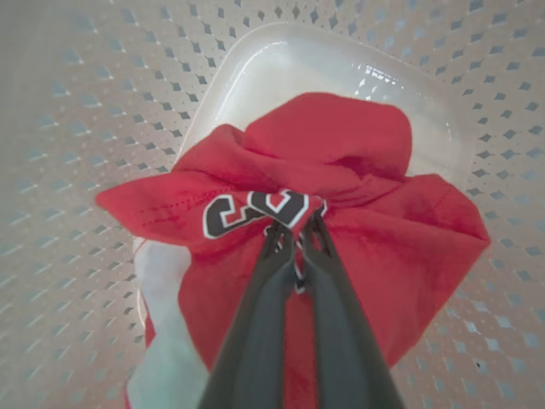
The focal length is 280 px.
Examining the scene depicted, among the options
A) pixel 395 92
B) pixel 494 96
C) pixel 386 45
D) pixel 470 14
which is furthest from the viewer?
pixel 395 92

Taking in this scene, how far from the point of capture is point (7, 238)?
121 millimetres

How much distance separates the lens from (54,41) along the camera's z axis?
10.6cm

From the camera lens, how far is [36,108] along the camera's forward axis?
0.368 ft

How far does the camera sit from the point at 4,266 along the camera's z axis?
4.87 inches

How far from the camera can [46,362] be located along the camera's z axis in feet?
0.487

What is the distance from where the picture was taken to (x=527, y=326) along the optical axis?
102 mm

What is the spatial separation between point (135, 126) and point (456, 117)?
7.60 inches

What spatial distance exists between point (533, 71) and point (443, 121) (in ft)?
0.212

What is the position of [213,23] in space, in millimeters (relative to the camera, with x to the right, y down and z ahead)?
(-33, -103, 157)

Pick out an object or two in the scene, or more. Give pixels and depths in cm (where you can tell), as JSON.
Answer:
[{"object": "red clothing", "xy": [340, 141]}, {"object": "perforated basket wall", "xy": [538, 171], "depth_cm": 11.2}]

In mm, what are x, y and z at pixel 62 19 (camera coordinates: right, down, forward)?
(-76, -67, 104)

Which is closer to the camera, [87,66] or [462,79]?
[87,66]

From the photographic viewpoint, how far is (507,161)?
12.9 centimetres

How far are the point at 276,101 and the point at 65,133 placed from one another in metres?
0.117

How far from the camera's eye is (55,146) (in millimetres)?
126

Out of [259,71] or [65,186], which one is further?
[259,71]

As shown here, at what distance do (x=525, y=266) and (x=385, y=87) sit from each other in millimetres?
130
